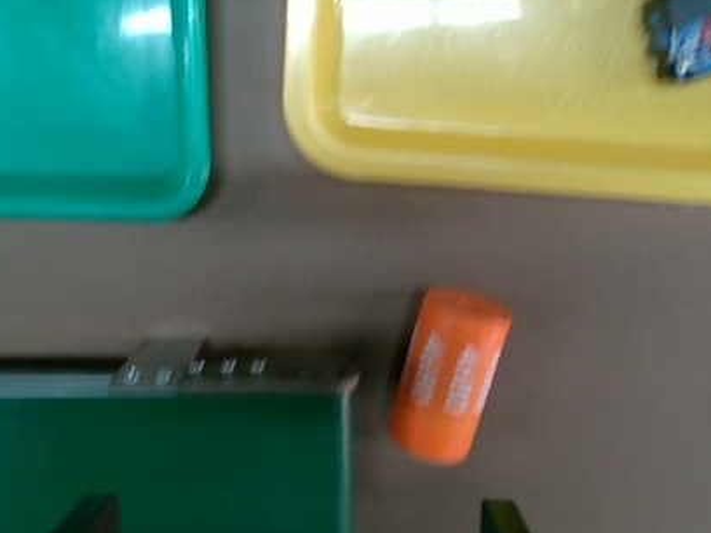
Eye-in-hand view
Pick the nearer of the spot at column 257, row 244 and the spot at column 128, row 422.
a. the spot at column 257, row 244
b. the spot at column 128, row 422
b
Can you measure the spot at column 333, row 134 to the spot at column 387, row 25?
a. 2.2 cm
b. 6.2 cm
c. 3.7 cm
b
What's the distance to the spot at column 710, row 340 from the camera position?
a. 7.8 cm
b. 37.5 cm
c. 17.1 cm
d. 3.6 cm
b
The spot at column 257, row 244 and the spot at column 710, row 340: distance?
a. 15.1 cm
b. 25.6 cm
b
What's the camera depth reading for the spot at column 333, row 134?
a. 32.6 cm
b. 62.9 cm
a
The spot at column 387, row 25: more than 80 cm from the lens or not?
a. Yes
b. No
b
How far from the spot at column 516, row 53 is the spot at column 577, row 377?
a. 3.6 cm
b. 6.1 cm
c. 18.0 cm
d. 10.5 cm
c
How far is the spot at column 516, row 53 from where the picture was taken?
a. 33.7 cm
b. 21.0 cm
a
